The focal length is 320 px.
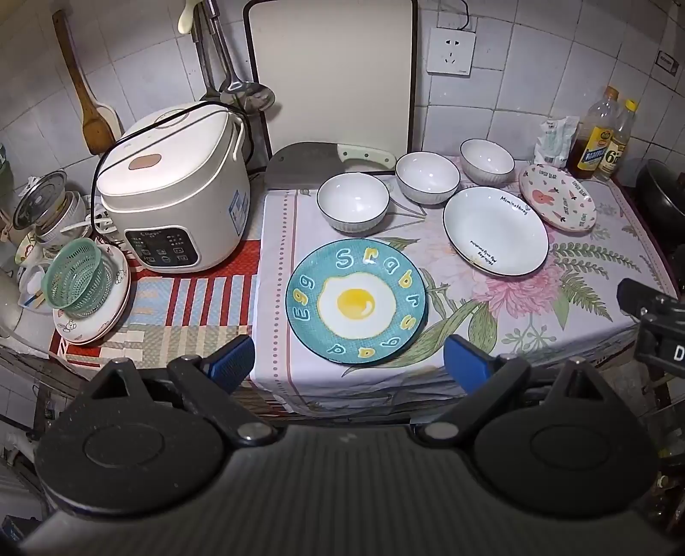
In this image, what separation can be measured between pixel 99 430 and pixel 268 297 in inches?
17.41

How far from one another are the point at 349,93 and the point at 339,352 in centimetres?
42.7

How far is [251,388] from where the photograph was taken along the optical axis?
44.6 cm

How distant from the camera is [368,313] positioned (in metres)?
0.46

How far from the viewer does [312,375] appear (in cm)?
42.0

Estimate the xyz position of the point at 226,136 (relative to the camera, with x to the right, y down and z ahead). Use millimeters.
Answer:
(-177, -193, 431)

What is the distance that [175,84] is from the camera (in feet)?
1.56

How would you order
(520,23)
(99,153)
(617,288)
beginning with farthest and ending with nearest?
(99,153) > (617,288) > (520,23)

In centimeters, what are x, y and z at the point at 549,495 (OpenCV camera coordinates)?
(3.6, 4.0, 3.5)

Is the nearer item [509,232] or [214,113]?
[214,113]

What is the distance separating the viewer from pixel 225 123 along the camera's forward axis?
43.0 cm

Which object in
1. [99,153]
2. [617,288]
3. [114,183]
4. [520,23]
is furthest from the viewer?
[99,153]

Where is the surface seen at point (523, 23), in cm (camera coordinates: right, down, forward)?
(33.1, -44.7, 39.1)

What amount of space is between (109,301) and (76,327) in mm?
95

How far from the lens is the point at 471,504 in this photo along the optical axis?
1.51 inches

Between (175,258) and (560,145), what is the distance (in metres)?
0.83

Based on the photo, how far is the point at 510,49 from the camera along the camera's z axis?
0.44m

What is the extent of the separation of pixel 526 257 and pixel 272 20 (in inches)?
22.97

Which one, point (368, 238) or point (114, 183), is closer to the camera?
point (114, 183)

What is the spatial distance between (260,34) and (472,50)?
14.72 inches

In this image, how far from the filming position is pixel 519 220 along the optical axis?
1.770 ft

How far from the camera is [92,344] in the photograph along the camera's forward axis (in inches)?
16.79

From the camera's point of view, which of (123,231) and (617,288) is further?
(617,288)
